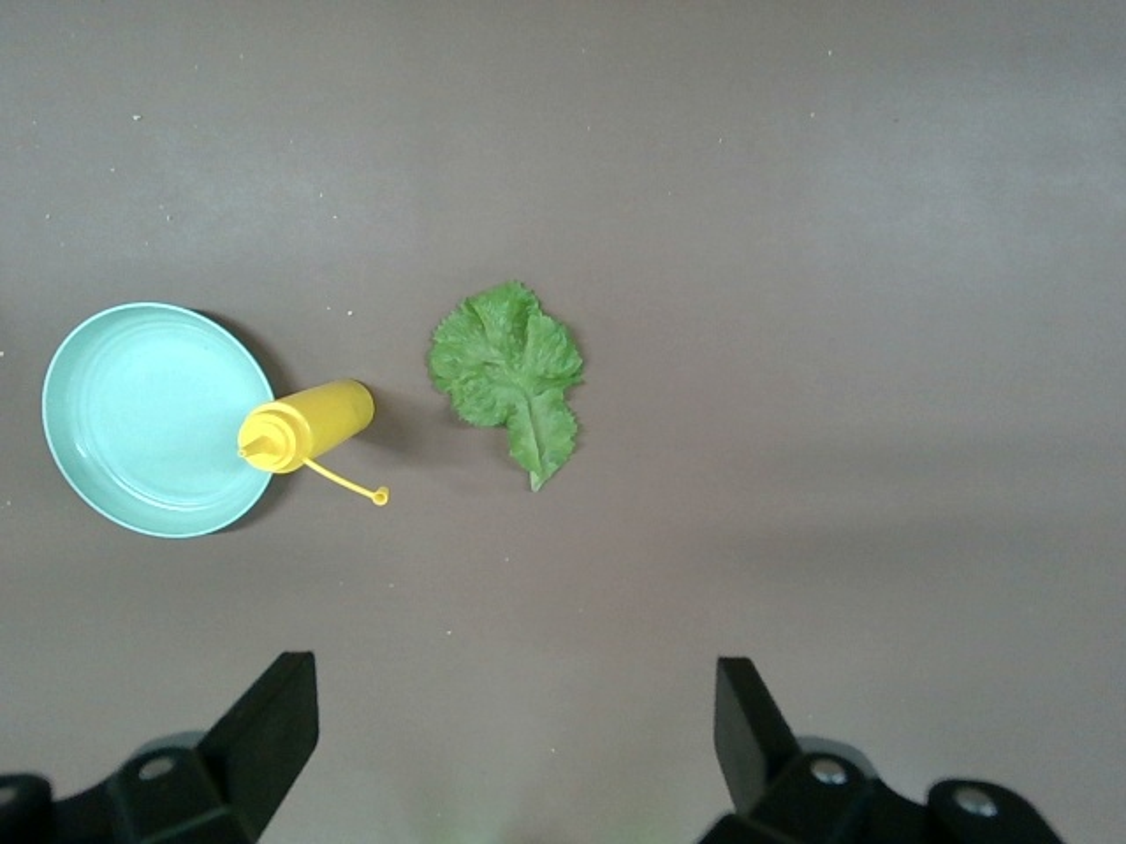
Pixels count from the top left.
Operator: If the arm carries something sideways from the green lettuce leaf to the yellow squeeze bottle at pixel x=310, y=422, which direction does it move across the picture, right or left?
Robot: left
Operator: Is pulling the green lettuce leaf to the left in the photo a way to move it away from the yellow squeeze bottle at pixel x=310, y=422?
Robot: no
